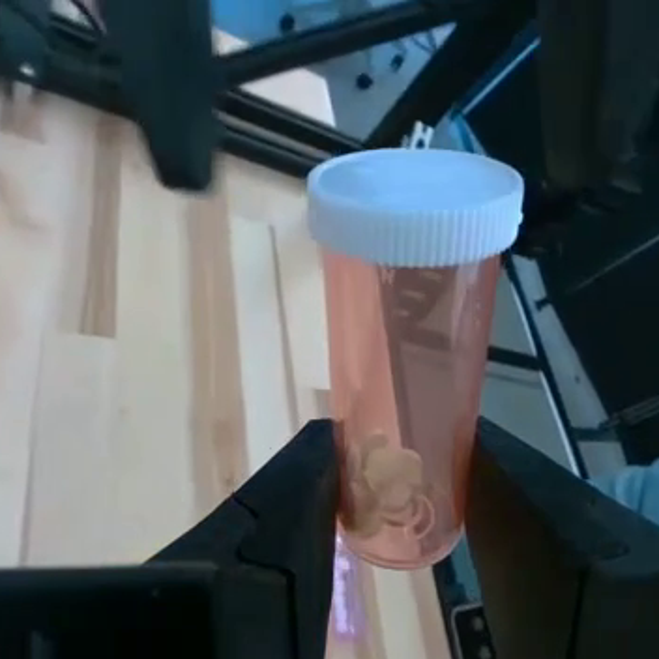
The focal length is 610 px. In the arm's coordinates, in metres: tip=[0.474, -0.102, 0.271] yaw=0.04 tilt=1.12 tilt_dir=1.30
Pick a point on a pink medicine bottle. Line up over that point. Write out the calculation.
Pink medicine bottle: at (416, 208)
Going straight down, the gripper lands: below the image
Gap right in the image ~ -0.029 m
Gap up in the image ~ 0.001 m
Image right, in the arm's axes = (cos(yaw), sin(yaw)) = (cos(0.04), sin(0.04)) = (0.999, 0.040)
Image up, in the arm's axes = (-sin(yaw), cos(yaw)) = (-0.040, 0.999)
Move = gap right * image right + gap up * image up = -0.029 * (0.999, 0.040) + 0.001 * (-0.040, 0.999) = (-0.029, 0.000) m
Goal = tip + move = (0.474, -0.102) + (-0.029, 0.000) = (0.445, -0.102) m
Length of the move = sqrt((-0.029)**2 + 0.000**2) = 0.029 m
Already lined up (within 0.02 m)? 0.029 >= 0.02, so no
